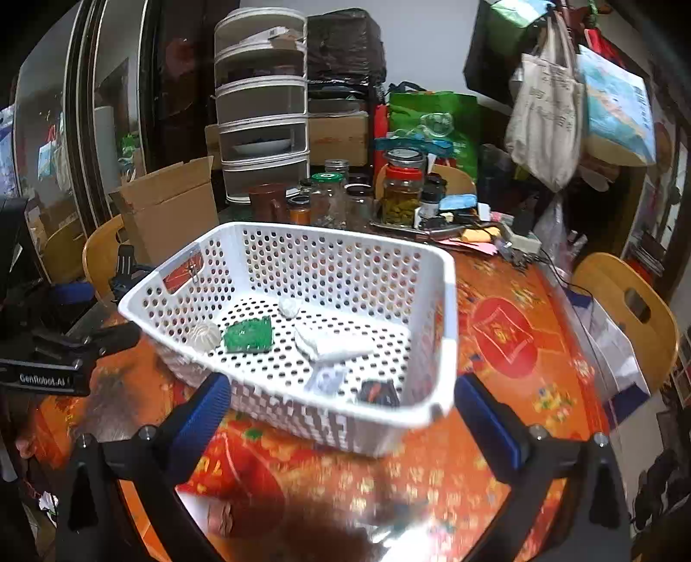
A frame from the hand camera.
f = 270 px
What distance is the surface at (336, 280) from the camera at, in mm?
343 mm
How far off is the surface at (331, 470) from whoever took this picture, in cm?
20.9 cm
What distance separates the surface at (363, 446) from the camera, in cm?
18.8 cm
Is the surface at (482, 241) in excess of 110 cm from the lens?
no
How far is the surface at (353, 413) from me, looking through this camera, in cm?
13.3 cm
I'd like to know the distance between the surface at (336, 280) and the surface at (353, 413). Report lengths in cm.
22.6 cm
